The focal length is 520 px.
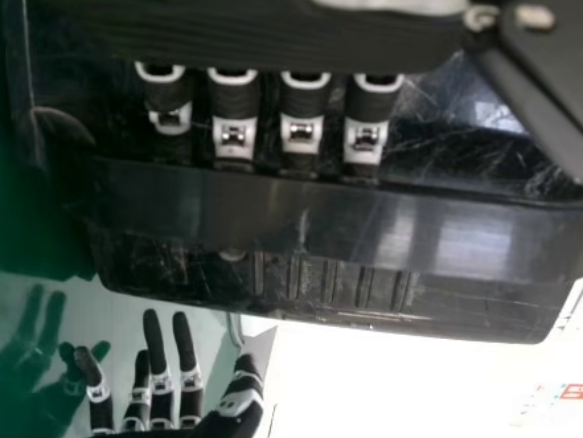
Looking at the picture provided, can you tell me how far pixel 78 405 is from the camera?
26.9 centimetres

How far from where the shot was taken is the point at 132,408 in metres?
0.253

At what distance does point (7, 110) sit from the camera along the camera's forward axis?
0.547 ft

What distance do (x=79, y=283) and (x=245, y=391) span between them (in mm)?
101

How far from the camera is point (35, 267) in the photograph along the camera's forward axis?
8.42 inches

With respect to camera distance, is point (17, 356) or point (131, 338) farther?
point (131, 338)

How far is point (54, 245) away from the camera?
0.739 feet

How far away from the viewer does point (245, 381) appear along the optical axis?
0.237 meters

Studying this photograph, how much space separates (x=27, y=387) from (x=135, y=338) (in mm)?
111

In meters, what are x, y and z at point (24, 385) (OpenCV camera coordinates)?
(-0.124, 0.081, 0.218)

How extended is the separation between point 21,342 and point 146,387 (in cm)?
7.4

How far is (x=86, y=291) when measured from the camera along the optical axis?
262 millimetres

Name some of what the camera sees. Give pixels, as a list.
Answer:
- handle (365, 222)

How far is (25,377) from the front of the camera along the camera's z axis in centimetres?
21.8

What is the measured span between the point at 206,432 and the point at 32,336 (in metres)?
0.091

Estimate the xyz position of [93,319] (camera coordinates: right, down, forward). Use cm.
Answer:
(-10.9, 5.7, 27.3)
